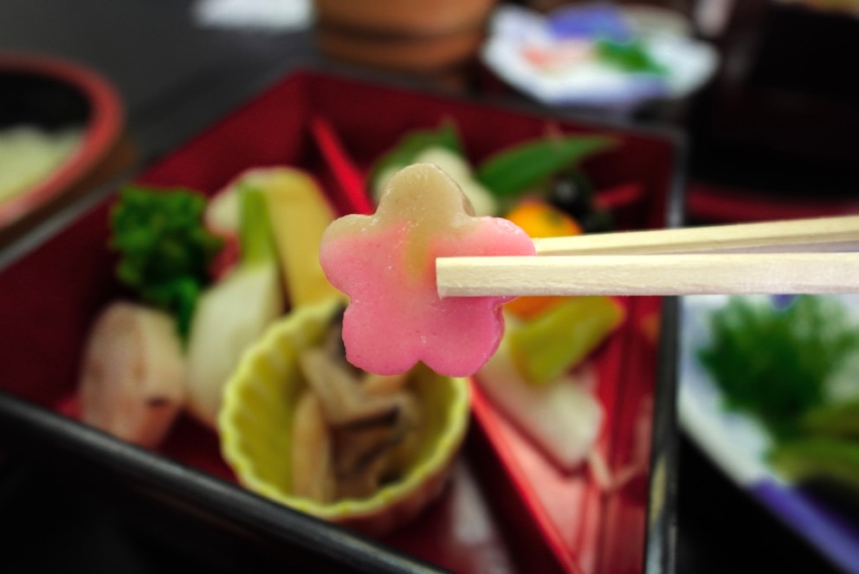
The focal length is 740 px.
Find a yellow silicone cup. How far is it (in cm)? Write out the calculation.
Position in the image: (274, 418)
Opposite edges: (225, 387), (448, 472)
Size in pixels = √((448 - 225)² + (472 - 387)²) = 239 px
Real size ≈ 5.2 cm
Distance = focal length · real size / size in pixels = 740 · 5.2 / 239 = 16.1 cm
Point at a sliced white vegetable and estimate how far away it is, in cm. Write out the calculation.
Position in the image: (228, 332)
Opposite edges: (190, 411), (259, 266)
Size in pixels = √((259 - 190)² + (411 - 266)²) = 161 px
Real size ≈ 3.9 cm
Distance = focal length · real size / size in pixels = 740 · 3.9 / 161 = 17.9 cm
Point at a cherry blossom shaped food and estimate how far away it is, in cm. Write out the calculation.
Position in the image: (408, 276)
Opposite edges: (416, 164), (416, 363)
Size in pixels = 363 - 164 = 199 px
Real size ≈ 2.9 cm
Distance = focal length · real size / size in pixels = 740 · 2.9 / 199 = 10.8 cm
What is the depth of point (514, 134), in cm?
23.9
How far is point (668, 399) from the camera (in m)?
0.143
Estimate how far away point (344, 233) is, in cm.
10.6
